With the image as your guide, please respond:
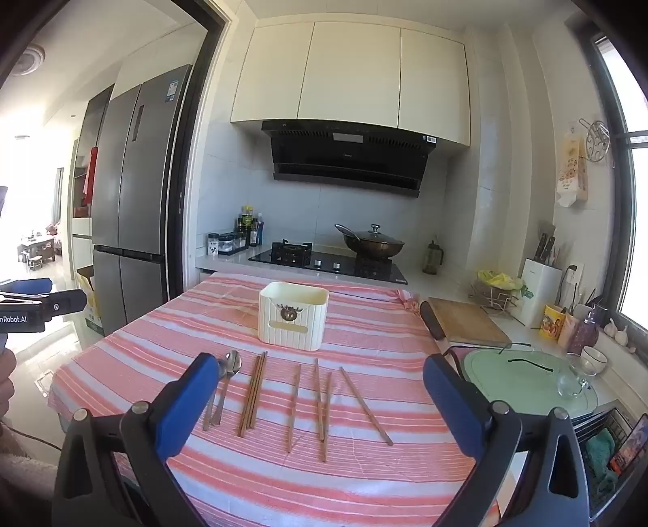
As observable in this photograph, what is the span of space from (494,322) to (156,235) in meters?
1.50

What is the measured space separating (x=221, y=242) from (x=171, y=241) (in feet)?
0.86

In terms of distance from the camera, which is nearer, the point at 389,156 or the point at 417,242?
the point at 389,156

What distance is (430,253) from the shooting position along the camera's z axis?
1365mm

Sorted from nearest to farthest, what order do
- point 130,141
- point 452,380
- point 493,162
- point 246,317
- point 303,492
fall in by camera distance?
point 452,380 → point 303,492 → point 246,317 → point 493,162 → point 130,141

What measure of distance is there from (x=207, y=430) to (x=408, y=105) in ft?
4.63

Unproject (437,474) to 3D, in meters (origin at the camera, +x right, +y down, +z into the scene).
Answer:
(0.178, 0.295, 0.259)

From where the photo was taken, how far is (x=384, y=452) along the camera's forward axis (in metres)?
0.31

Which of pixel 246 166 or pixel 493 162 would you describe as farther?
pixel 246 166

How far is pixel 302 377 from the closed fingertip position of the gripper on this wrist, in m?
0.40

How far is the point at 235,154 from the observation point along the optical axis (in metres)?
1.26

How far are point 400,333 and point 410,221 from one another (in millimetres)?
966

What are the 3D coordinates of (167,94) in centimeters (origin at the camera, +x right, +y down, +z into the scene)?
(-81.5, -99.3, 85.4)

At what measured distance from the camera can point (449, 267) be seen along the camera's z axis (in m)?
1.20

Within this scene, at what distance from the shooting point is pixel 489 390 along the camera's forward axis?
14.14 inches

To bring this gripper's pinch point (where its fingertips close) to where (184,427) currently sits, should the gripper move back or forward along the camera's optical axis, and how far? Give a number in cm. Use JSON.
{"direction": "back", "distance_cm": 5.7}

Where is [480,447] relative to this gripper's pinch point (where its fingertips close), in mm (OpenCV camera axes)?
(53, 20, -73)

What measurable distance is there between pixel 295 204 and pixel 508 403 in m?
1.51

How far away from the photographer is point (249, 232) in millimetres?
1502

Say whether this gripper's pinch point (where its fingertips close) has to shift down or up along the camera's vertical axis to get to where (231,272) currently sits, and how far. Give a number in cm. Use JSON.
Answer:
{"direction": "up", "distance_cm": 7.1}

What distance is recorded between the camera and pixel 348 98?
986 mm

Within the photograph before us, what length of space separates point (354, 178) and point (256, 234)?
694mm

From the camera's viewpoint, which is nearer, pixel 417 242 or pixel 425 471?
pixel 425 471

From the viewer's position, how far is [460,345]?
1.769 feet

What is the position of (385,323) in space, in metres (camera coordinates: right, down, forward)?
(0.213, 0.141, 0.782)

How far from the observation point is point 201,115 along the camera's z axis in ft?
2.80

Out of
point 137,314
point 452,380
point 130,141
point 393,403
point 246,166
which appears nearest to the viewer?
point 452,380
